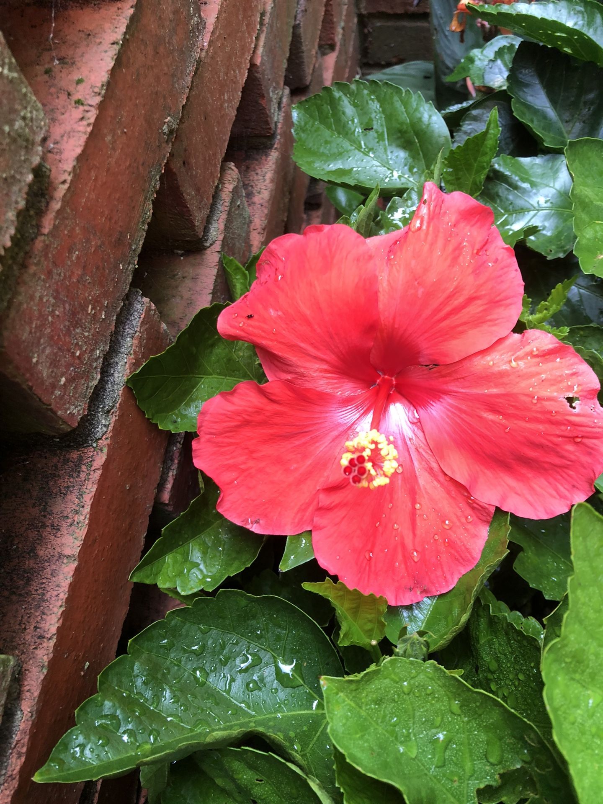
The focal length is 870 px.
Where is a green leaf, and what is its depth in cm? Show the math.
Position in the image: (207, 691)
Endpoints: (35, 775), (334, 652)
Apparent span = √((334 − 35)² + (775 − 652)²) = 323 px
Actual span ≈ 9.9 cm
Distance from the camera = focal length × actual span ÷ apparent span = 870 × 9.9 ÷ 323 = 26.7 cm
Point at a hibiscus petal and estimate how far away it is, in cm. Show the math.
Position in the image: (400, 522)
Endpoints: (363, 593), (434, 458)
Apparent span = √((434 − 363)² + (593 − 458)²) = 153 px
Actual span ≈ 4.8 cm
Distance from the camera = focal length × actual span ÷ apparent span = 870 × 4.8 ÷ 153 = 27.3 cm
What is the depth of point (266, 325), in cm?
27.4
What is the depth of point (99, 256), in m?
0.261
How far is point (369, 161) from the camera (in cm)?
39.1
